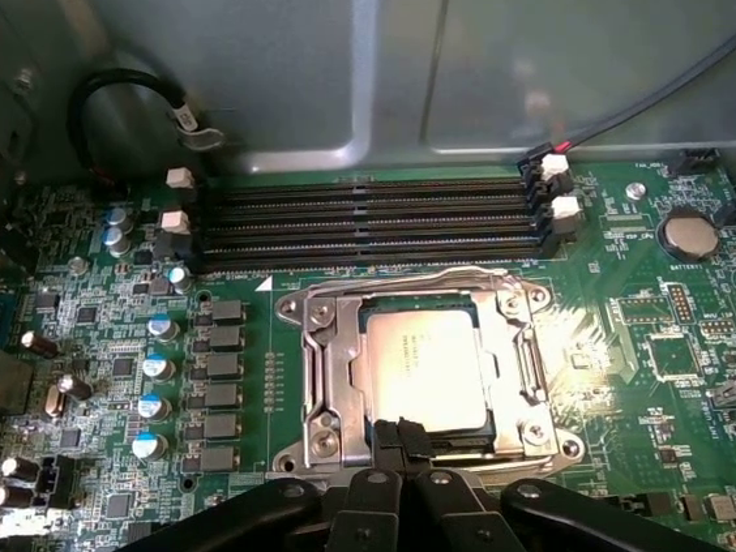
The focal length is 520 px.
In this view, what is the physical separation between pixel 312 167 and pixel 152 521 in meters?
0.15

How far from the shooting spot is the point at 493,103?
0.20 metres

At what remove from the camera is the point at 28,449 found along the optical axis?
0.17m

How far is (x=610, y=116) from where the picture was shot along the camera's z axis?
20.8 cm

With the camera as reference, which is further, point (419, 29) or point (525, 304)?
point (525, 304)

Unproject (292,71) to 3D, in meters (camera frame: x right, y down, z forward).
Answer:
(-0.027, -0.073, 0.183)

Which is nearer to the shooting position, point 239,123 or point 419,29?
point 419,29

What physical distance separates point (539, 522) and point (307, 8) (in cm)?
15.5

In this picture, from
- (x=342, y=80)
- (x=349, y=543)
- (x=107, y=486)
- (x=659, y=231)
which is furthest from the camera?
(x=659, y=231)

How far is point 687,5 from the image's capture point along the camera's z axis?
16.6cm

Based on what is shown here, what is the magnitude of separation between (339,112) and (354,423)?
0.12m

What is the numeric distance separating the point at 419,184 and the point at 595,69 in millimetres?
76

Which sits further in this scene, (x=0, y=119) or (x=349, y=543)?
(x=0, y=119)

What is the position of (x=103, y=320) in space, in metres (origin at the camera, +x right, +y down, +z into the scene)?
(-0.100, 0.017, 0.191)

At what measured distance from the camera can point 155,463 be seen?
0.549 feet

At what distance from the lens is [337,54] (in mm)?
178

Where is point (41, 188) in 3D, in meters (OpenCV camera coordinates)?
(-0.141, -0.038, 0.218)

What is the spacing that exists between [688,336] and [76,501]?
0.22m

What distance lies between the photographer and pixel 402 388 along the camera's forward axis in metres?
0.17

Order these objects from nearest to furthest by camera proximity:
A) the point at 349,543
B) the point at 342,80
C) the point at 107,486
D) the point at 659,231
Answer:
the point at 349,543 → the point at 107,486 → the point at 342,80 → the point at 659,231

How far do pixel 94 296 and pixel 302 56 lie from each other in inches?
4.68

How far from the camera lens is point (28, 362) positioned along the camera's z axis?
0.18m

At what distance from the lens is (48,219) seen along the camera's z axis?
0.21m
